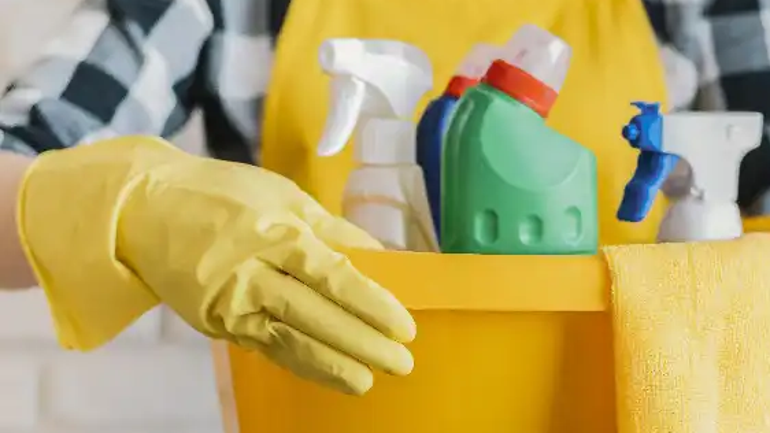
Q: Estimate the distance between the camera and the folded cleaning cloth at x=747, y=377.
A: ~87.6cm
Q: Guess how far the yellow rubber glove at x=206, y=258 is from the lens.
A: ~85.7cm
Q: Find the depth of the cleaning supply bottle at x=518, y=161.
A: ~91.2cm
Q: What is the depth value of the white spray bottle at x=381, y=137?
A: ~98.1cm
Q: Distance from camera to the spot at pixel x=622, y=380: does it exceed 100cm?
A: no
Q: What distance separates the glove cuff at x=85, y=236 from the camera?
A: ~87.4cm
